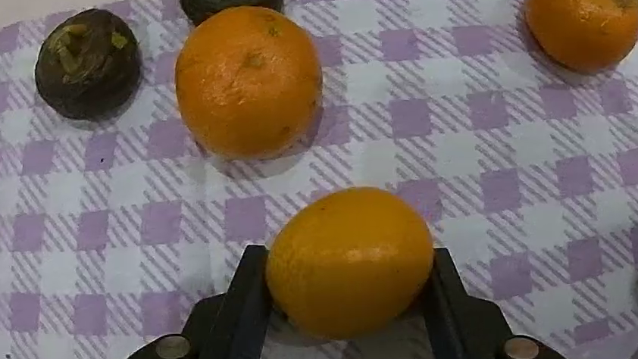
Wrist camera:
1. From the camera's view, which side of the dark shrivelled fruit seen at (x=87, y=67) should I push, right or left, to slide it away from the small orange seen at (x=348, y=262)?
Right
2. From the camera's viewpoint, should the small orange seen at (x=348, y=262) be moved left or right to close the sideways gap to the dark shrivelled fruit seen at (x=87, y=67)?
Left
